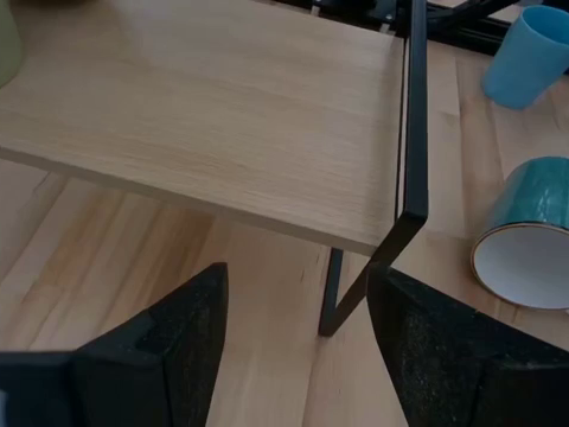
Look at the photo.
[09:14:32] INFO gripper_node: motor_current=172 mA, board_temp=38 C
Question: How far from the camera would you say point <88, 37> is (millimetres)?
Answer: 253 millimetres

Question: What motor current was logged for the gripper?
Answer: The logged motor current was 172 mA.

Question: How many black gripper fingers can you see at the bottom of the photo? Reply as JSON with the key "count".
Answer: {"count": 2}

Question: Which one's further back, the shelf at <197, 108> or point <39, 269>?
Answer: point <39, 269>

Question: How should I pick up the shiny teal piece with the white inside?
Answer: Grip it gently but securely, so that it doesn't roll away or chip.

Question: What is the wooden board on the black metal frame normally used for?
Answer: Holding or storing things

